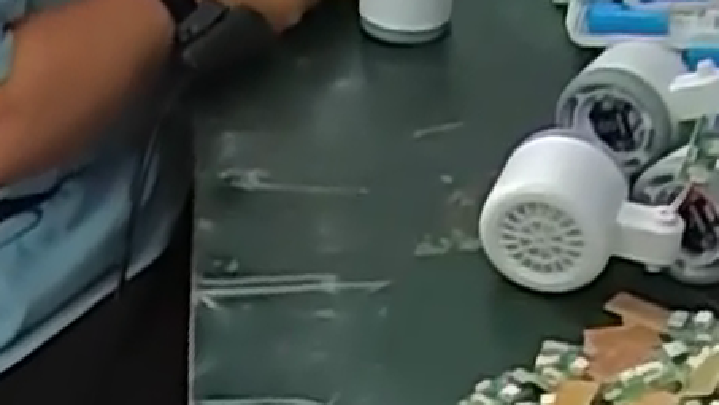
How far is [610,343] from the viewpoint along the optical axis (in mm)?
532

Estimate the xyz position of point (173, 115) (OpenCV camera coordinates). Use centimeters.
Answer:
(-11.6, -5.4, 77.9)

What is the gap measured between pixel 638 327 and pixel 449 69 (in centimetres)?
28.6

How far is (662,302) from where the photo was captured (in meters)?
0.567

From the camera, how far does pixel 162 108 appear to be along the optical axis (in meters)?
0.776

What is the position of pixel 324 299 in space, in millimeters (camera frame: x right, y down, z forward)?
(-16, 43, 565)

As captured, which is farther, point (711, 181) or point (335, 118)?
point (335, 118)

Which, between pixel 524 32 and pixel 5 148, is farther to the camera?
pixel 524 32

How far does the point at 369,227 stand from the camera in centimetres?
61.6

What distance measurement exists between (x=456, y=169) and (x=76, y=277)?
0.280m

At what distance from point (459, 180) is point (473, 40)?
18.6cm

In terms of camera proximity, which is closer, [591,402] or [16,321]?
[591,402]

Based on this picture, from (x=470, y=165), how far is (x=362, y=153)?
61 mm

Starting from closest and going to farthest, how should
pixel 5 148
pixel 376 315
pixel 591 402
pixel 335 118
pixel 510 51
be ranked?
1. pixel 591 402
2. pixel 376 315
3. pixel 5 148
4. pixel 335 118
5. pixel 510 51

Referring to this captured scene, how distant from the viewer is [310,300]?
1.850 ft

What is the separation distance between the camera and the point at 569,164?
56.8 cm

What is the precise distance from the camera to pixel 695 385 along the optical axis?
49.4cm

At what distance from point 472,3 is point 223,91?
19.1 centimetres

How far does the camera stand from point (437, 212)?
25.03 inches

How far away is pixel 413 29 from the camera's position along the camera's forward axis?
2.625 feet

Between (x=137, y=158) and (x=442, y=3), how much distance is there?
0.721 feet

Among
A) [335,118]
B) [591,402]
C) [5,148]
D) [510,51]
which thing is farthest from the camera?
[510,51]

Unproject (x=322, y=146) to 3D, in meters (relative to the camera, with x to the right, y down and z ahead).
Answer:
(-0.020, -0.031, 0.700)
